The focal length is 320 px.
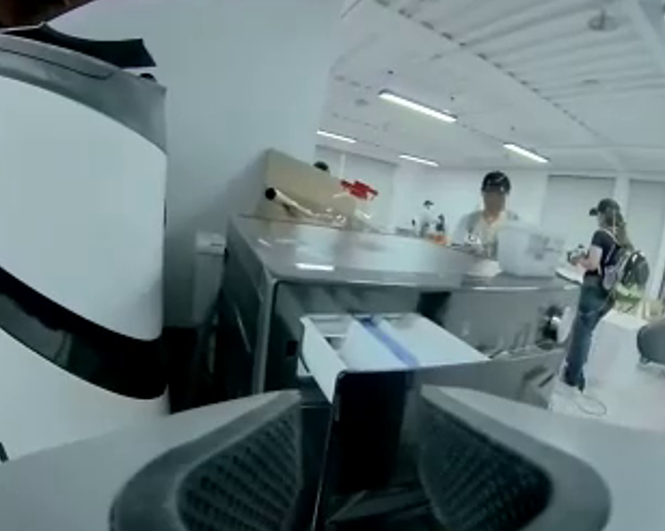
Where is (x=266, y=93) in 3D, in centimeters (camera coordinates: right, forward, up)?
(-35.1, 153.6, 87.6)

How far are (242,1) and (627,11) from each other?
7.602ft

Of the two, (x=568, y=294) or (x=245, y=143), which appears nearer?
(x=568, y=294)

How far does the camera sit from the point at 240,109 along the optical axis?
1491 mm

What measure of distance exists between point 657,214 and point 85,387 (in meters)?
6.629

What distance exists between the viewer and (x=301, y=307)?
0.314 metres

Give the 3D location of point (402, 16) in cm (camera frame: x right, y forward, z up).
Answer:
(55.0, 222.6, 207.3)

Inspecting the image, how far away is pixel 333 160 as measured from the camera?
17.826 feet

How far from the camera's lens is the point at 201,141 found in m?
1.447

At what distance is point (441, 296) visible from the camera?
0.361 metres

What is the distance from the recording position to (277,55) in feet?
4.886

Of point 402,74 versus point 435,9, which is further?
point 402,74

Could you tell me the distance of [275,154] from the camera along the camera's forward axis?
1.566 m

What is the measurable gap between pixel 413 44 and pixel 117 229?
324.2cm

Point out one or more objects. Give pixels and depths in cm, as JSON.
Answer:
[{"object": "drawer", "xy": [378, 344], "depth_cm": 31.3}]

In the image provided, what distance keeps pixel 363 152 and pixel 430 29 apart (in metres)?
3.167

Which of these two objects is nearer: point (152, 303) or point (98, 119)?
point (98, 119)

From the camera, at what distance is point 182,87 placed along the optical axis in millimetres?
1322
